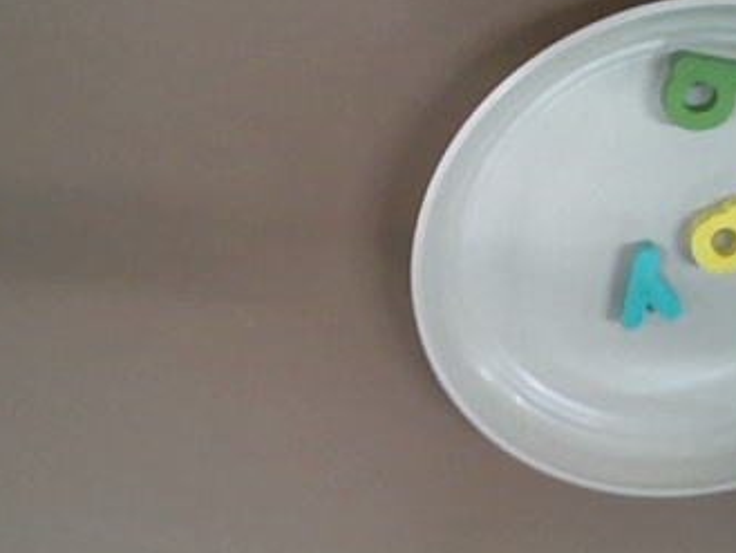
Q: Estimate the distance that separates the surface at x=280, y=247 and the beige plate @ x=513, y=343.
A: About 99 millimetres
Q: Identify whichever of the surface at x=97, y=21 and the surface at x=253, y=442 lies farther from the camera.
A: The surface at x=253, y=442
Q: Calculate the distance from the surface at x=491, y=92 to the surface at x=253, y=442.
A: About 188 millimetres
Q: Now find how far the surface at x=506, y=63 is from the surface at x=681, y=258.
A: About 99 millimetres
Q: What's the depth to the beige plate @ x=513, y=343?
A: About 342 millimetres
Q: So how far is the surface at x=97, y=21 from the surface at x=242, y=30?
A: About 50 millimetres
